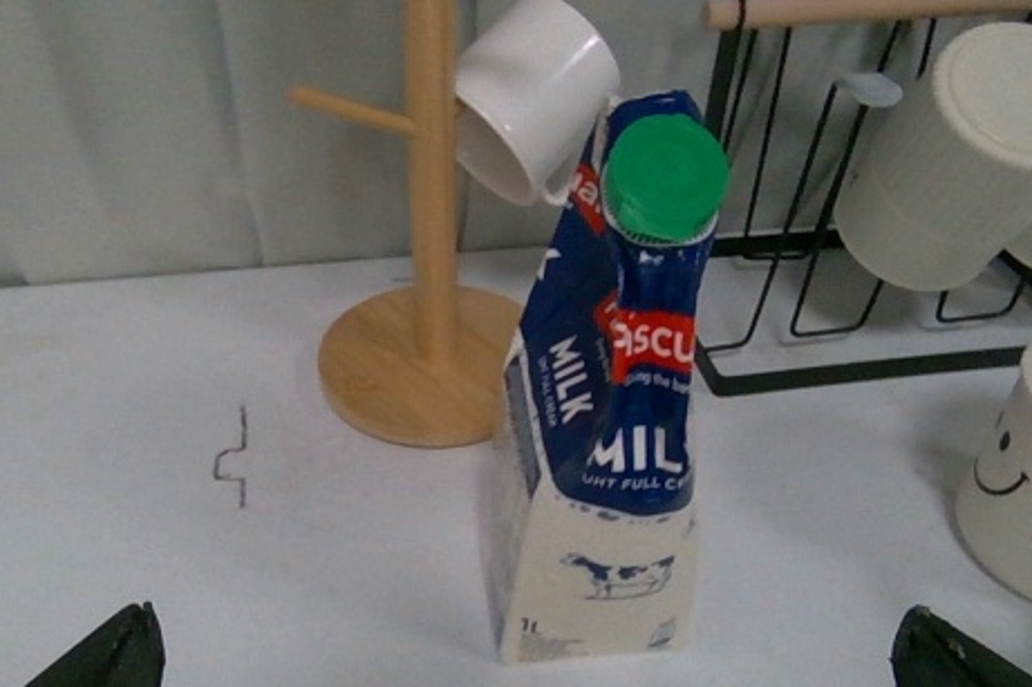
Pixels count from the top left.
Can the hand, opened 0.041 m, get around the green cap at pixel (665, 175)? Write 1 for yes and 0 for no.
1
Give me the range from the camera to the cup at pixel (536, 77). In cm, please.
About 38.0 cm.
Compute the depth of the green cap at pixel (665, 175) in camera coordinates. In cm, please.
About 21.5 cm.
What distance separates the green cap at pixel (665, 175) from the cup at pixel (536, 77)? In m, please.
About 0.187 m.
